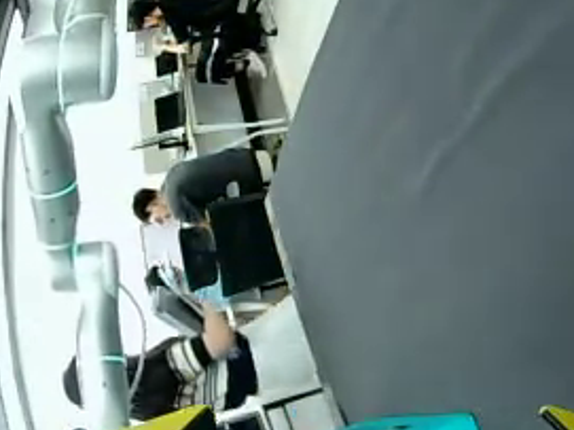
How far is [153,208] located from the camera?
282.2 cm

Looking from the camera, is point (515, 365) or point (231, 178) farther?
point (231, 178)

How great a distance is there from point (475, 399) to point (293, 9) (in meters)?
2.98

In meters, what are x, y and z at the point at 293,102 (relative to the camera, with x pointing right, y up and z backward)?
(0.029, 0.815, -3.196)

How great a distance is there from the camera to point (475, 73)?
43.3 centimetres

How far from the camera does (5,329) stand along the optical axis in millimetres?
2749

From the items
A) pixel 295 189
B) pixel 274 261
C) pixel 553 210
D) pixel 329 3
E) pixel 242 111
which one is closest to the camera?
pixel 553 210

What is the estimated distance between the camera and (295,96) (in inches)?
123.44

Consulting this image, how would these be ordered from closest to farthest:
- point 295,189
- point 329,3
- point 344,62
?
point 344,62, point 295,189, point 329,3

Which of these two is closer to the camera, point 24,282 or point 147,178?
point 24,282

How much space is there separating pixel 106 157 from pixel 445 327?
3.73m

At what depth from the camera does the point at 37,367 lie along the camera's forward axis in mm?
2935

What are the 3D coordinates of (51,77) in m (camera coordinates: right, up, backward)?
(-0.376, 0.215, -0.610)

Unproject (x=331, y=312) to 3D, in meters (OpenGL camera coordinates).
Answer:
(0.097, -0.218, -0.984)

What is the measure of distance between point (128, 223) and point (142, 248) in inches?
11.15

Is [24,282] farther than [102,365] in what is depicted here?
Yes

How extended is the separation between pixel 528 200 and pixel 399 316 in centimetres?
34.9

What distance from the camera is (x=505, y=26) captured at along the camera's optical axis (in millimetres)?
379

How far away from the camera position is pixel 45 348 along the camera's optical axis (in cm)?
300.9

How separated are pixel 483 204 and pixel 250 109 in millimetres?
3976

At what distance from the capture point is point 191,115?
353.0 cm

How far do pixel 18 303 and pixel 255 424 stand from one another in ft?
6.93

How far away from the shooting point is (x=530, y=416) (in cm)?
41.7
